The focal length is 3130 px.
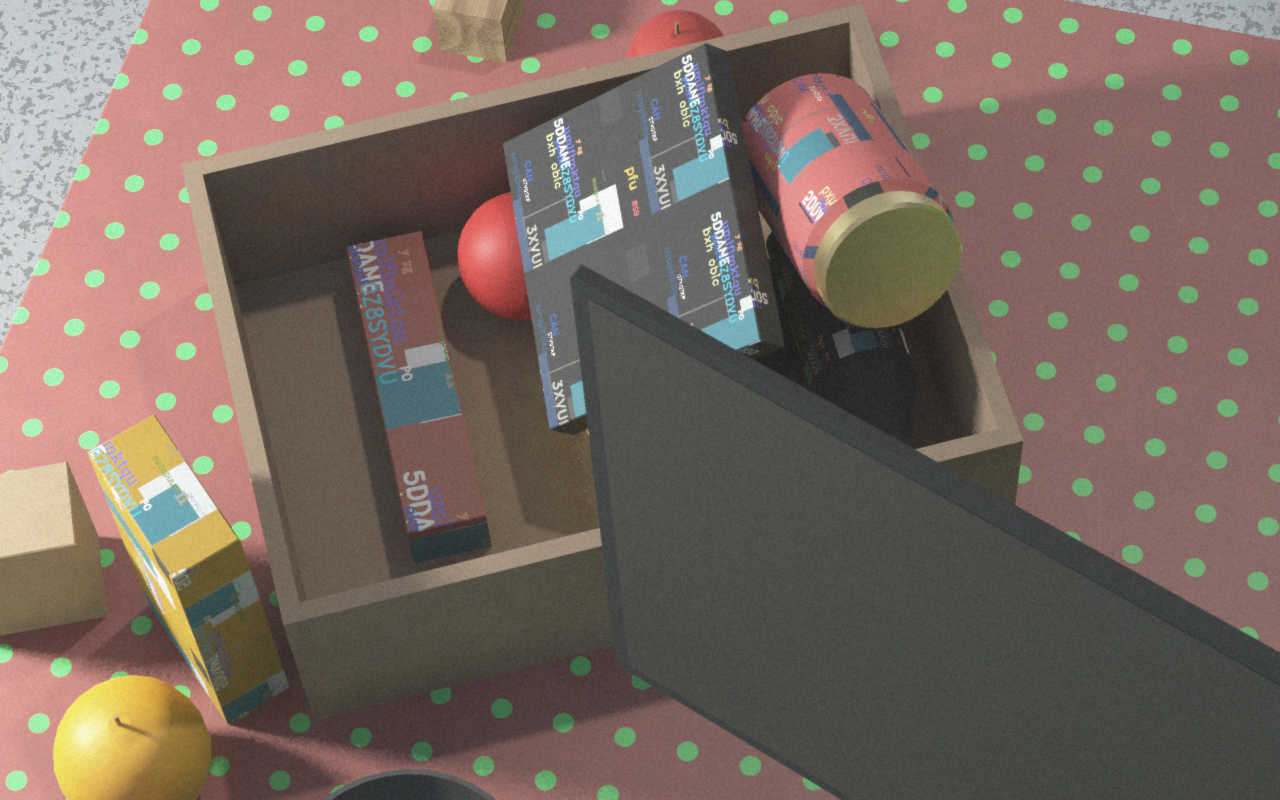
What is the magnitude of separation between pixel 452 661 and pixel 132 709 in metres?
0.18

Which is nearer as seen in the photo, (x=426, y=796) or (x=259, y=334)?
(x=426, y=796)

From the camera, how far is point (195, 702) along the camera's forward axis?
1.73m

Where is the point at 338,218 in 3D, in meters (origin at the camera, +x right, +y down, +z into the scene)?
(-0.177, -0.106, 1.835)

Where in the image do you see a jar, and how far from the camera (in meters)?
(849, 202), 1.641 meters

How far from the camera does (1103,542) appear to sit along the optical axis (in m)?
1.76

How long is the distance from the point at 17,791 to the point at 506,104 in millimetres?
470

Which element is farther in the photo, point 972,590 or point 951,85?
point 951,85

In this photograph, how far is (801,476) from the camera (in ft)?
4.25

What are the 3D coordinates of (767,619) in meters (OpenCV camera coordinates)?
(0.058, 0.100, 1.435)

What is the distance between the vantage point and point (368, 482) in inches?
70.67

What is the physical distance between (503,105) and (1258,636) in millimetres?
516

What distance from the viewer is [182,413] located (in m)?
1.83

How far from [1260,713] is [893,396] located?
0.55m

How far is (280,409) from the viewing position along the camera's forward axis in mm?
1822

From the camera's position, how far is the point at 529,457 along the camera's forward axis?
1.80 metres

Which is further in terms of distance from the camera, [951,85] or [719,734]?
[951,85]

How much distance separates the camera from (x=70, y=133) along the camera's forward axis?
2.89 m
